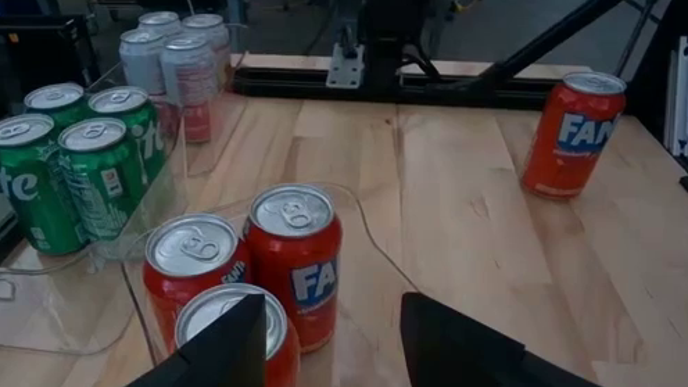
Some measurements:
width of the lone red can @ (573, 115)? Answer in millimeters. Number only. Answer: 66
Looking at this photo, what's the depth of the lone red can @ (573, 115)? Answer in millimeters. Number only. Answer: 430
